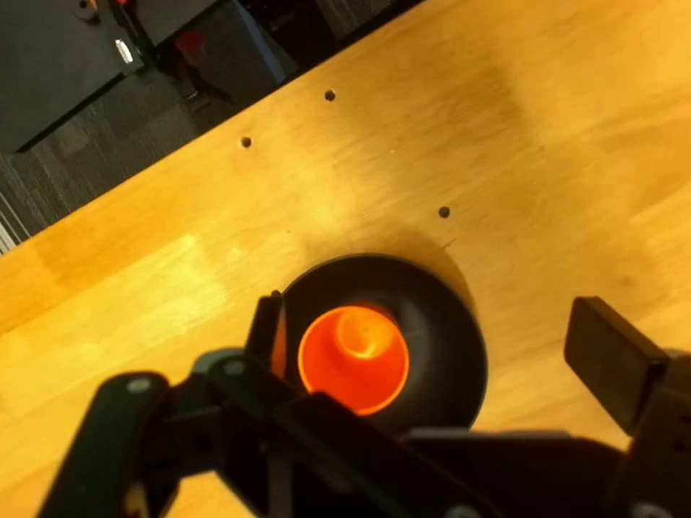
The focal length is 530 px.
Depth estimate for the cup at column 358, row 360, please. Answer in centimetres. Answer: ~45.7 cm
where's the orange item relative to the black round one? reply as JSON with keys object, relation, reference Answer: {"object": "orange cup", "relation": "in", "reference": "black bowl"}
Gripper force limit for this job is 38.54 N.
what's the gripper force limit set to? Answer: The gripper force limit is 38.54 N.
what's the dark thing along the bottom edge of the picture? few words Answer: the robot's gripper
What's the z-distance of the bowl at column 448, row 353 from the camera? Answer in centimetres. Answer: ~44.2 cm
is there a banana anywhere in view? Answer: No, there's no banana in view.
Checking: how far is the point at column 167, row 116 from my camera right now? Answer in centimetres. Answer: ~124.1 cm
